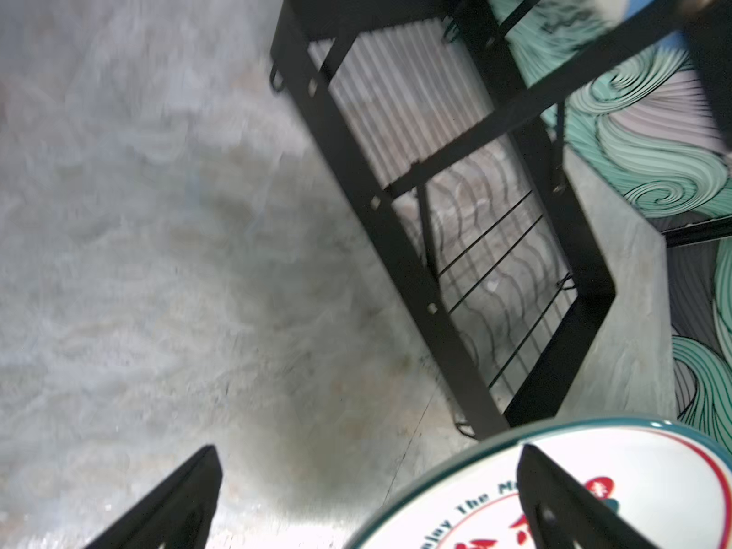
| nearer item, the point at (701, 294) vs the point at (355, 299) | point at (355, 299) |
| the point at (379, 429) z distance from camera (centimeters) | 28.1 |
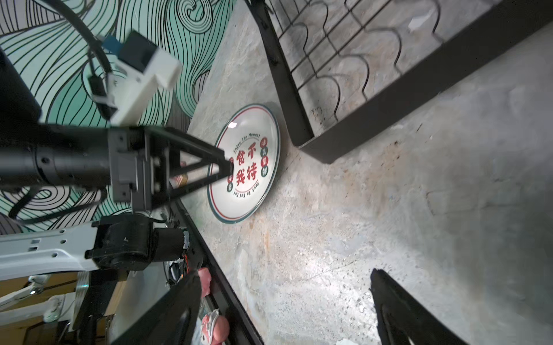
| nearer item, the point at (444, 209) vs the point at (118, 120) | point at (444, 209) |
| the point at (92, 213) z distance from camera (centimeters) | 56.1 |
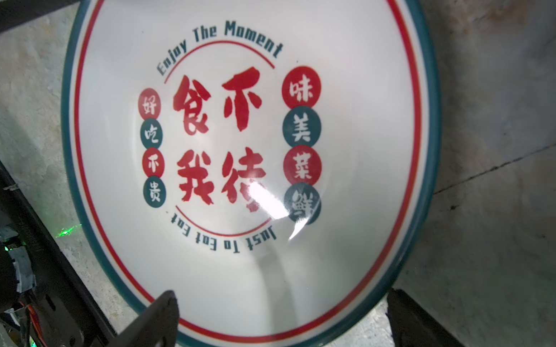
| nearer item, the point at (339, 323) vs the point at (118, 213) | point at (339, 323) |
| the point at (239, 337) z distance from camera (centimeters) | 12.0 |
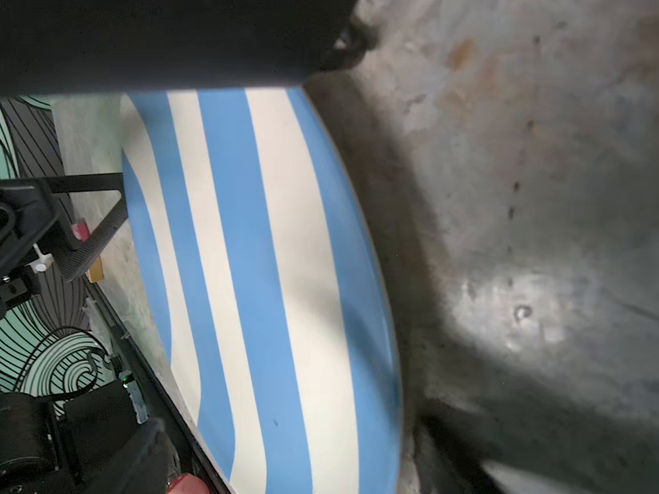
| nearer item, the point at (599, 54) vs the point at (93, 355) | point at (599, 54) |
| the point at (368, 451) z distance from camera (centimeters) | 11.0 |
